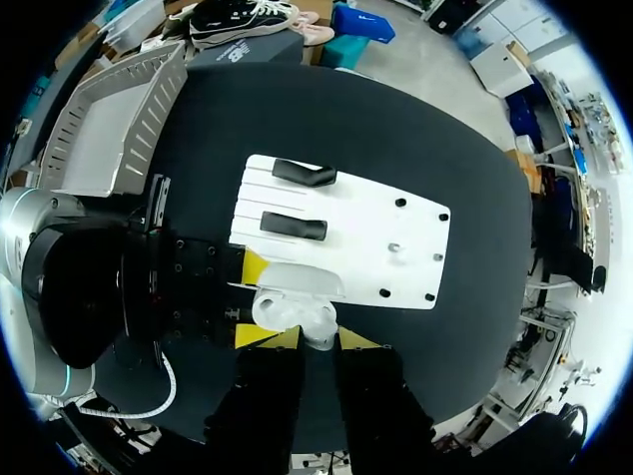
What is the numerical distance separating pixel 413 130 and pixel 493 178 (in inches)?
8.79

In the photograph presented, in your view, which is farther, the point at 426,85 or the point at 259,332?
the point at 426,85

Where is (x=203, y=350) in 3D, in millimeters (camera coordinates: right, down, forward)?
(-159, 155, 231)

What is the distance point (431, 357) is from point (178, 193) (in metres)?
0.477

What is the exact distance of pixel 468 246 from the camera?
0.297 meters

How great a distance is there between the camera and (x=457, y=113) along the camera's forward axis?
120.8 cm

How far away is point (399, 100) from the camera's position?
10.99 inches

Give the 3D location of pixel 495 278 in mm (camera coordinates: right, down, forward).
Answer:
(372, 80, 314)

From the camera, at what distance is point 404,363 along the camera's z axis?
0.922 feet

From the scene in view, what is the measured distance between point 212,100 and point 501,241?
586 mm

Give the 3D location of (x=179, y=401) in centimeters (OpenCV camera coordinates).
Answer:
(-23.9, 27.6, 21.8)

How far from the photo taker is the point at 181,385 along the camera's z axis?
0.221 metres

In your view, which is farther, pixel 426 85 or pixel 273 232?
pixel 426 85

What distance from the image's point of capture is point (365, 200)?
0.257 metres

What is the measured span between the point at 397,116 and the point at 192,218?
0.333m

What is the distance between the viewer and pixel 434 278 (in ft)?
0.901

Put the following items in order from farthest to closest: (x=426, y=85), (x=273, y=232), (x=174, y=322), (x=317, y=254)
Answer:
(x=426, y=85) → (x=317, y=254) → (x=273, y=232) → (x=174, y=322)

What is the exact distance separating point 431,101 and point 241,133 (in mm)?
1600

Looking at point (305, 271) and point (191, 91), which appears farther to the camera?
point (191, 91)

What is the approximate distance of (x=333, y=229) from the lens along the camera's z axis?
0.250m

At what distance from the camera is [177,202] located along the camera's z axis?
22.9cm

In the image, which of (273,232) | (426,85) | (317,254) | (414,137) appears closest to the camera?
(273,232)

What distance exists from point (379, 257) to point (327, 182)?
4.61 inches
